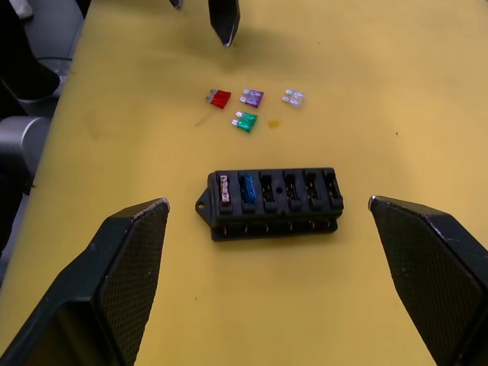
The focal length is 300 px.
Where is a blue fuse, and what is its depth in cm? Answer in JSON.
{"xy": [249, 192], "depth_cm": 19.0}
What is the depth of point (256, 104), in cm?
26.9
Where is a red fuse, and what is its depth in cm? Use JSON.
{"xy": [219, 98], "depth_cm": 26.4}
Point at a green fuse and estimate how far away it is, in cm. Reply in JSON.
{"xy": [246, 121], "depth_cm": 25.6}
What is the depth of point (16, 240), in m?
0.188
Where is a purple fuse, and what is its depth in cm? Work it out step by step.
Location: (252, 97)
Opposite edges: (244, 94), (261, 100)
Apparent span = sqrt((261 - 244)**2 + (100 - 94)**2) = 18 px
Actual span ~ 1.7 cm
Distance = focal length * actual span / apparent span = 300 * 1.7 / 18 = 28.3 cm
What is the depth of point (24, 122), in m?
0.344
